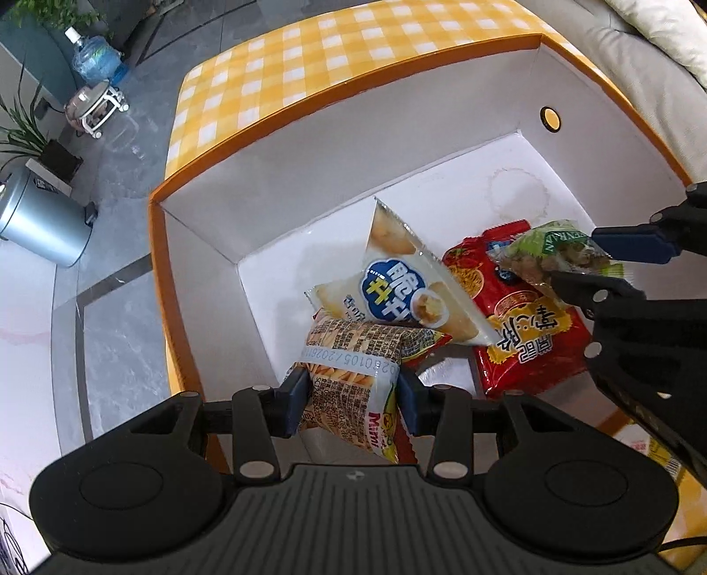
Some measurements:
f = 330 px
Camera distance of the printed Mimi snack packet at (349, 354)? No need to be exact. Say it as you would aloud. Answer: one hundred thirty-nine millimetres
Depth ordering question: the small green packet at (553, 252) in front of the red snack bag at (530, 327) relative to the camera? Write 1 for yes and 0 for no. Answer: 1
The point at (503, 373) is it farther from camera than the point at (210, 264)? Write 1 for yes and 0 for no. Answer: 0
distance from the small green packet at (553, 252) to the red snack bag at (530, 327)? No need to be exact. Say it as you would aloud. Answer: fifty-four millimetres
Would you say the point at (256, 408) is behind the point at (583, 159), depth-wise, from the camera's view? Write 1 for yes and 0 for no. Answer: 0
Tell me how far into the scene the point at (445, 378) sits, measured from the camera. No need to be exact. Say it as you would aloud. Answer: two hundred twelve millimetres
